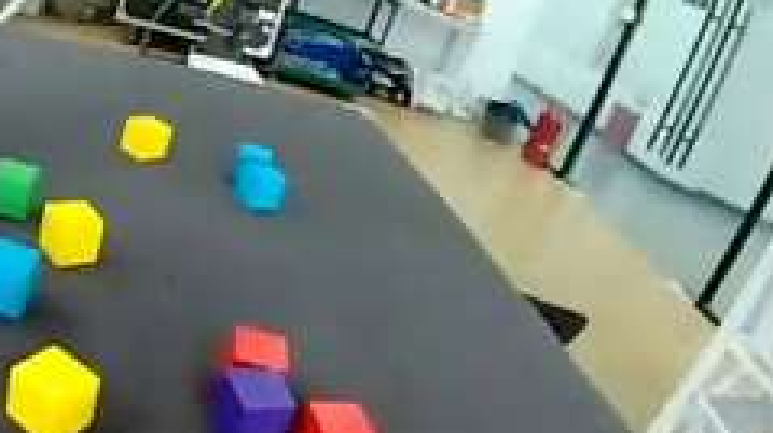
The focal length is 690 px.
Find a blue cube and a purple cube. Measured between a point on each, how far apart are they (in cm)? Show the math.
Blue cube: pixel (8, 266), depth ~ 35.0 cm
Purple cube: pixel (253, 399), depth ~ 33.0 cm
Difference in the image plane ~ 15.0 cm
Depth difference = 35.0 - 33.0 = 2.0 cm
Straight-line distance = sqrt(difference in the image plane**2 + depth difference**2) = sqrt(15.0**2 + 2.0**2) = 15.1 cm
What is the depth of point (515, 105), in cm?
477.9
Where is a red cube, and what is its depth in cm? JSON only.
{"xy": [331, 431], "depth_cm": 32.8}
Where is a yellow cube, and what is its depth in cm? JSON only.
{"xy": [53, 395], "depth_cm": 28.3}
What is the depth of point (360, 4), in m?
4.650
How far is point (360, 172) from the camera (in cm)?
77.3
